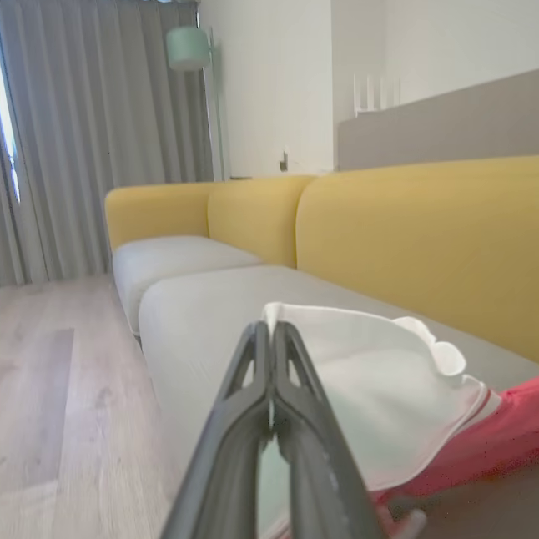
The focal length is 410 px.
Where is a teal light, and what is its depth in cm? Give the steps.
Location: (188, 39)
Edge pixels: (167, 48), (209, 48)
Span in the image = 209 - 167 = 42 px
Actual span ~ 28.3 cm
Depth = focal length * actual span / span in the image = 410 * 28.3 / 42 = 276.3 cm
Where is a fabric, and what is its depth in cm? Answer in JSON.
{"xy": [110, 112], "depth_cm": 303.9}
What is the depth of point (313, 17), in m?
1.722
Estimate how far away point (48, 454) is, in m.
1.046
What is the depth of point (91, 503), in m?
0.873
